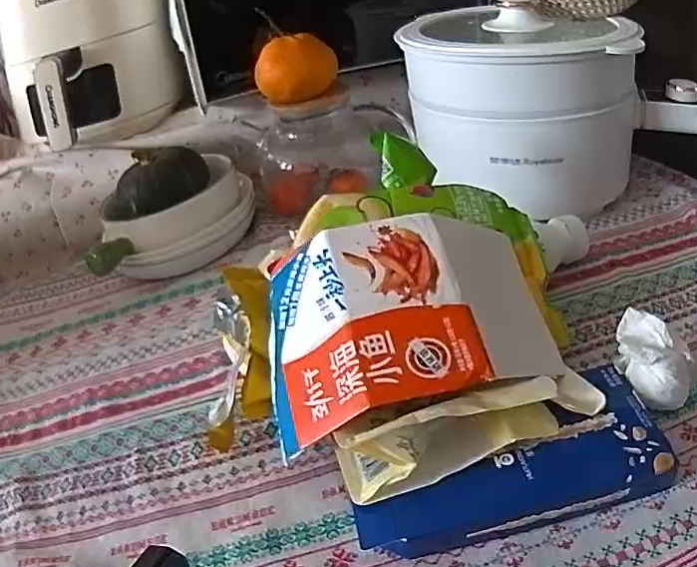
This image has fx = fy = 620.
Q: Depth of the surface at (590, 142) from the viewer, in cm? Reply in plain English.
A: The surface at (590, 142) sits 49.7 cm from the camera.
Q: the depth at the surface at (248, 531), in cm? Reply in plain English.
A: In camera coordinates, the surface at (248, 531) has a depth of 33.3 cm.
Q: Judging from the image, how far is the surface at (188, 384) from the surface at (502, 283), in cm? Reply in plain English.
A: The actual distance between the surface at (188, 384) and the surface at (502, 283) is close to 24.6 cm.
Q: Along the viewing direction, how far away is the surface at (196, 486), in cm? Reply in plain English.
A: The surface at (196, 486) lies at roughly 37.0 cm from the camera.
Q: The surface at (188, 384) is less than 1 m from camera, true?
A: yes
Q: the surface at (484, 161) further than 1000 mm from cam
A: no
